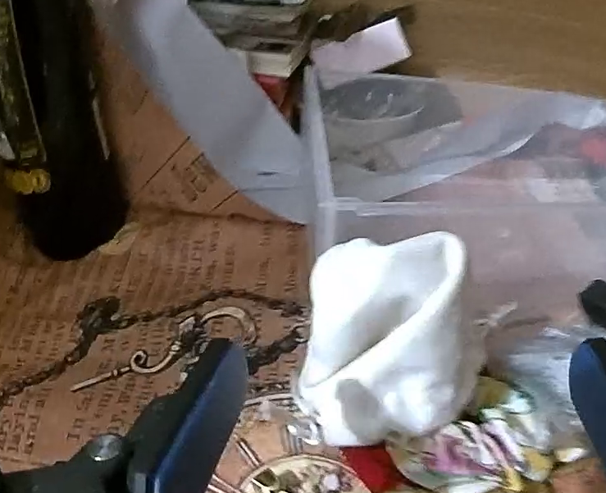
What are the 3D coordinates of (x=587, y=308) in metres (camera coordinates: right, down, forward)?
(0.115, 0.027, 0.182)

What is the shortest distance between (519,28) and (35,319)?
0.437 meters

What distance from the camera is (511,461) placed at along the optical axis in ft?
0.479

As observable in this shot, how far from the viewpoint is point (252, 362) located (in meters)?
0.225

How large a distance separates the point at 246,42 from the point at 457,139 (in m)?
0.177

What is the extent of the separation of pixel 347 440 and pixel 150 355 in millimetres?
109

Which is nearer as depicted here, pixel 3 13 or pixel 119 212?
pixel 3 13

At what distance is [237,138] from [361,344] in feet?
0.710

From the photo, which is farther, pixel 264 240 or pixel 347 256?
pixel 264 240

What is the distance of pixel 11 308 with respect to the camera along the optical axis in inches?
9.92

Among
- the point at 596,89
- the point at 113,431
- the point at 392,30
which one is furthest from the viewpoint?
the point at 596,89

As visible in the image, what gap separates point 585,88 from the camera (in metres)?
0.414

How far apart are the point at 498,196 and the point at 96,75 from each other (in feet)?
0.922

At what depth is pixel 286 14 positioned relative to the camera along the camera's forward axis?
0.313 meters

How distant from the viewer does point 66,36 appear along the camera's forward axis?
0.790 feet

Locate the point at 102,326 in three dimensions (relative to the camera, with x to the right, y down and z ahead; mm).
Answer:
(-103, 40, 240)

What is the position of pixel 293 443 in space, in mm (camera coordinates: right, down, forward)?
(-6, 77, 187)

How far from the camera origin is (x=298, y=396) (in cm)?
20.8

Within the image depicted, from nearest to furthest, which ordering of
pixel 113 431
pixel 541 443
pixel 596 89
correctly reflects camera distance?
pixel 541 443 → pixel 113 431 → pixel 596 89

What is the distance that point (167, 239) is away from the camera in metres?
0.297

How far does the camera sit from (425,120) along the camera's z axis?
0.359 m

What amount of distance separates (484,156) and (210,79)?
8.65 inches
